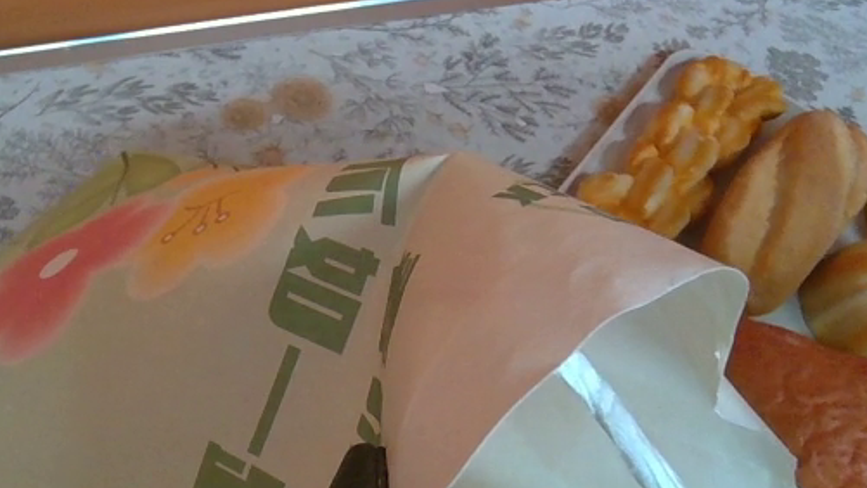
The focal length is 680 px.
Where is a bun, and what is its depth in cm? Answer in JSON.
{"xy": [789, 205], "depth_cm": 39.2}
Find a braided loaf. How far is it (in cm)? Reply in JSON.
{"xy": [686, 135], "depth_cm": 44.1}
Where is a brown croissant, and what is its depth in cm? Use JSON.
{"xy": [841, 447], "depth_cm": 32.3}
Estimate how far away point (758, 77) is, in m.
0.490
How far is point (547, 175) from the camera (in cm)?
44.4
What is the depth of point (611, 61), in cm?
51.4
